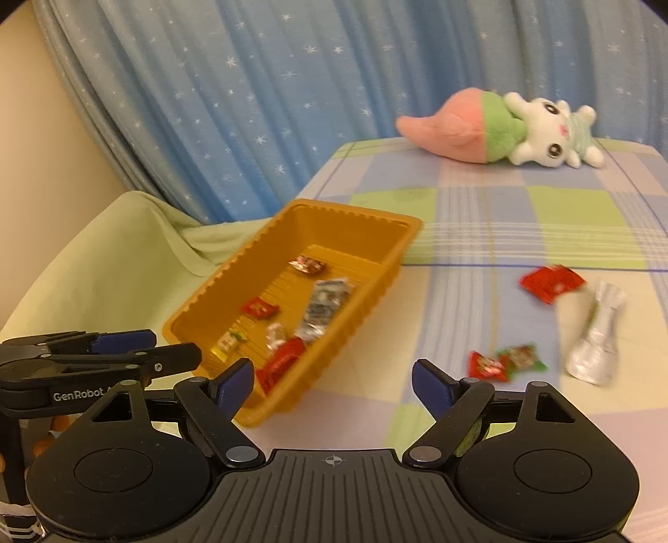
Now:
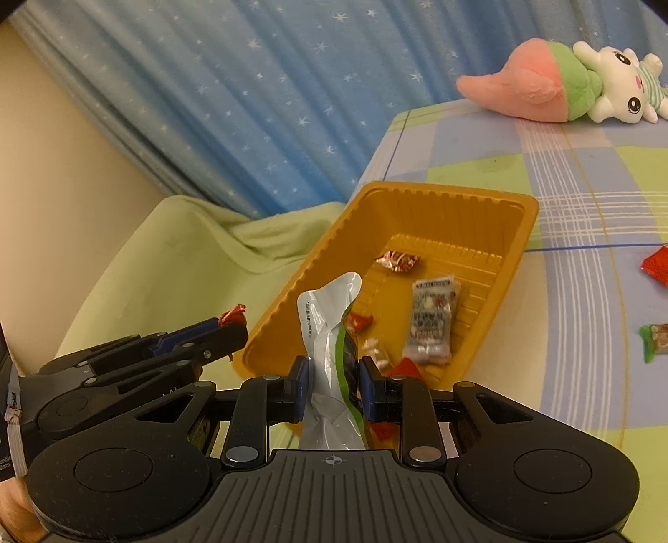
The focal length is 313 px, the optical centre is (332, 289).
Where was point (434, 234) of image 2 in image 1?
[341, 246]
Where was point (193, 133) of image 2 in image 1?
[163, 135]
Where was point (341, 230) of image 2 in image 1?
[265, 235]
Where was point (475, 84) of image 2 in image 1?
[412, 124]
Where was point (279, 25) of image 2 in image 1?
[257, 48]
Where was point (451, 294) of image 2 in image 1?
[343, 292]
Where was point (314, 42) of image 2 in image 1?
[284, 69]
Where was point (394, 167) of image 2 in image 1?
[327, 190]
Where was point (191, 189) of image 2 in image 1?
[152, 187]
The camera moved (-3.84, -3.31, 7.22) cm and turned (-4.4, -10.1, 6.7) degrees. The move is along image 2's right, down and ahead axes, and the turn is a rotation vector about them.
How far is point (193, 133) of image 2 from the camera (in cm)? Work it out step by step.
Match in image 1: (163, 135)
Lens distortion: too large to triangulate
Depth by eye ~ 96.7 cm
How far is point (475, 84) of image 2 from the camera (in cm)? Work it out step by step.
Match in image 1: (412, 124)
Lens distortion: too large to triangulate
Depth by eye ~ 40.2 cm
